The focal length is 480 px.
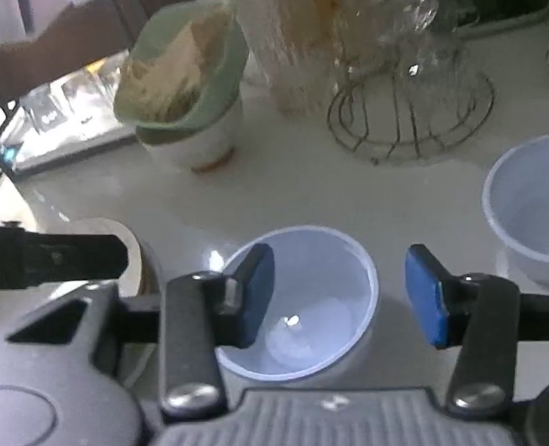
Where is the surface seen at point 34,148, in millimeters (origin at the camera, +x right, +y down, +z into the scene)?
(-358, -94, 650)

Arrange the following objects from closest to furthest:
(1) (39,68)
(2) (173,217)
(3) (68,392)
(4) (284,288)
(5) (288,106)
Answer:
(3) (68,392)
(4) (284,288)
(2) (173,217)
(5) (288,106)
(1) (39,68)

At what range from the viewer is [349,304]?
341 millimetres

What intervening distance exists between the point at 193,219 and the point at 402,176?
0.199m

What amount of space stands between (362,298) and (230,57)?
0.238 meters

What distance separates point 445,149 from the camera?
405mm

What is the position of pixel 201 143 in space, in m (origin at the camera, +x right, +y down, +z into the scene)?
(-0.069, -0.072, 0.446)

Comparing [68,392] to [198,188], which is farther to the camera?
[198,188]

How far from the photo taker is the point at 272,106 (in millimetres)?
547

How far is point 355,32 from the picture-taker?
0.440 m

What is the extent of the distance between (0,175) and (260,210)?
49.8 centimetres

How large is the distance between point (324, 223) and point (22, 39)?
0.420 metres

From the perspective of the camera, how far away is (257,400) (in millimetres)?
60

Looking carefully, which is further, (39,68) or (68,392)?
(39,68)

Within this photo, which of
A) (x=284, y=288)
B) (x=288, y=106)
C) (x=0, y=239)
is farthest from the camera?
(x=288, y=106)

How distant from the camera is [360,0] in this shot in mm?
418

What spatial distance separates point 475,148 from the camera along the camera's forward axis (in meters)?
0.393

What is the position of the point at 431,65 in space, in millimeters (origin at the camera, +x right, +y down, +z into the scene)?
(124, -123, 352)

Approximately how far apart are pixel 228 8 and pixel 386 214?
23.0 cm

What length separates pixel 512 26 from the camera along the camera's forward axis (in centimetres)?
48.7

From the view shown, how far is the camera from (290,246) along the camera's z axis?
13.67 inches

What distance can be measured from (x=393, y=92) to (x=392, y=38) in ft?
0.456

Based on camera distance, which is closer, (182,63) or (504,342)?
(504,342)
